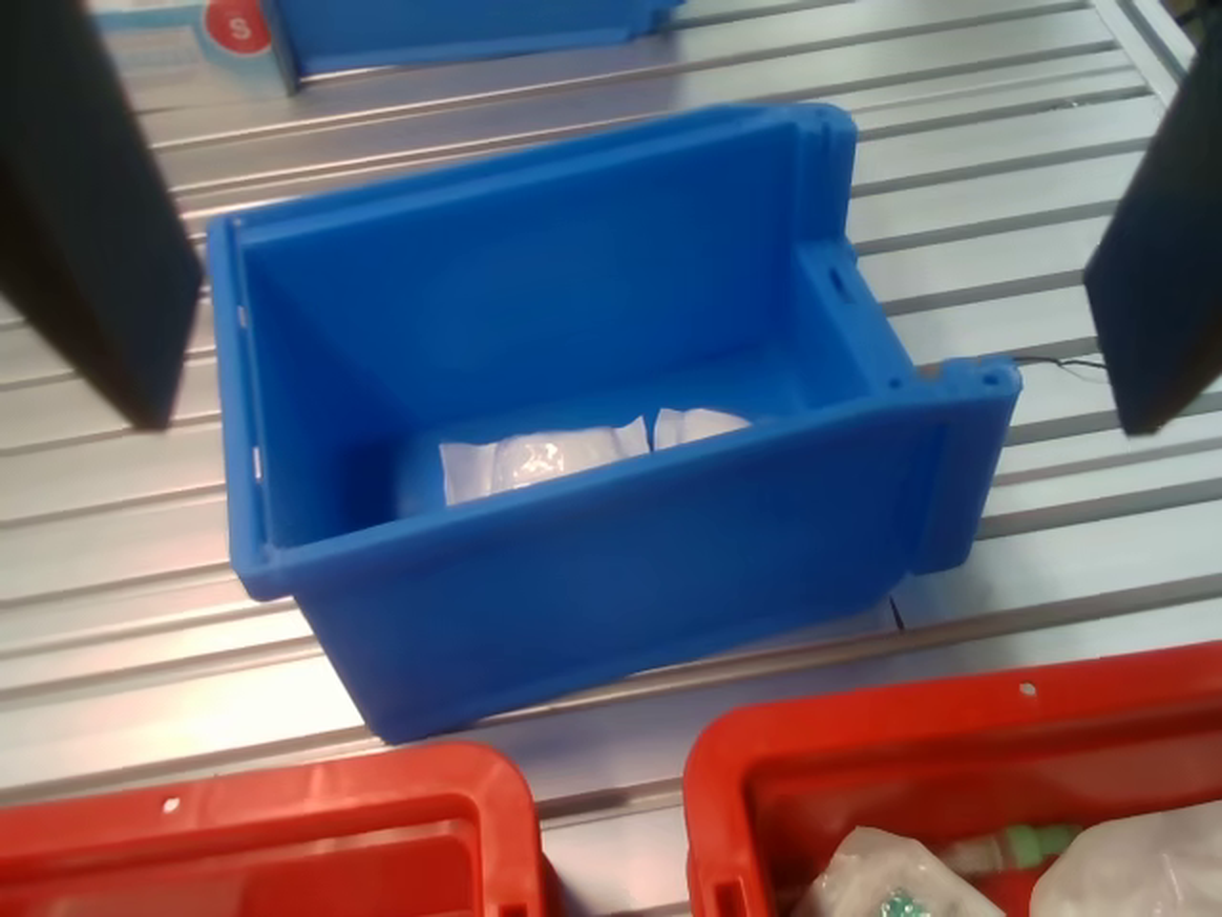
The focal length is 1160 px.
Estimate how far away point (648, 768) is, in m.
0.398
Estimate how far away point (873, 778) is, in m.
0.327
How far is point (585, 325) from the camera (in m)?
0.472
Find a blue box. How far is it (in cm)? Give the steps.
Pixel: (608, 277)
Edge pixels: (554, 145), (668, 662)
Size in the image = √((668 - 554)² + (662 - 145)²) = 529 px
Real size ≈ 18.8 cm
Depth = focal length × real size / size in the image = 1160 × 18.8 / 529 = 41.2 cm
